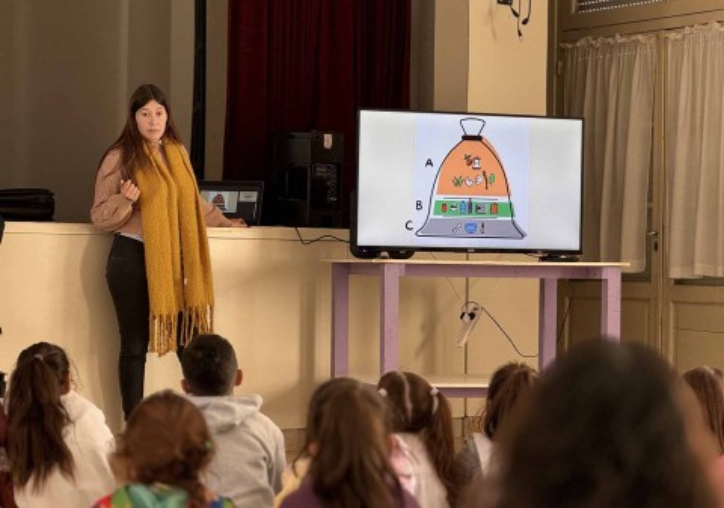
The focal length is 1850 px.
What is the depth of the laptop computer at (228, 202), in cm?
788.9
